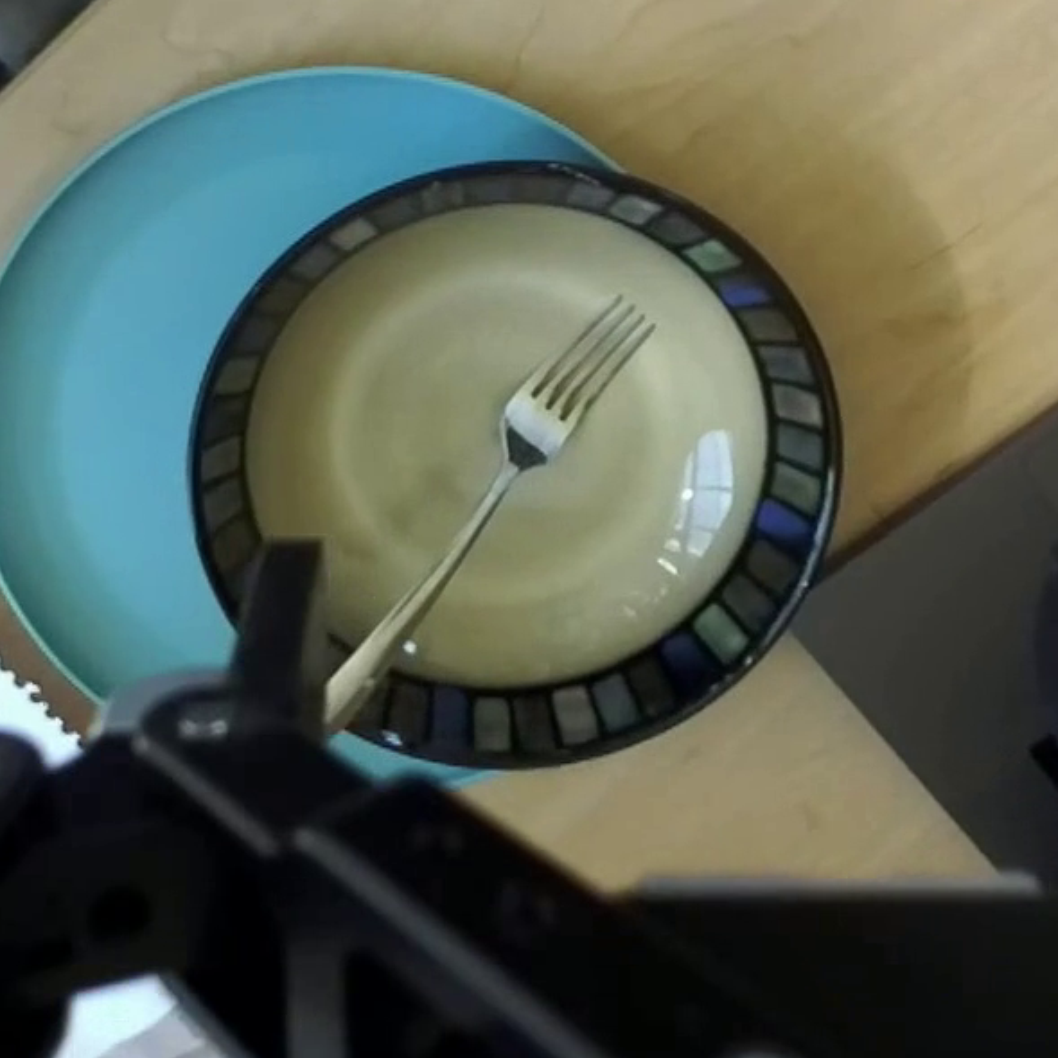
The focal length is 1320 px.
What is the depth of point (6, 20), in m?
0.400
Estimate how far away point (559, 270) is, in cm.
42.4
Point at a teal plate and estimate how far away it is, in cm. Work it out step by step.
Pixel: (83, 326)
Opposite edges: (6, 591), (413, 73)
Apparent span = √((413 − 6)² + (591 − 73)²) = 659 px
Physical span ≈ 22.2 cm
Depth = focal length × physical span / apparent span = 1320 × 22.2 / 659 = 44.5 cm
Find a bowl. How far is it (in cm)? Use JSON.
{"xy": [365, 415], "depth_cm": 43.9}
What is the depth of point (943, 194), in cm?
43.3
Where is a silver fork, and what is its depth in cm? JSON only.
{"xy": [487, 503], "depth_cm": 44.2}
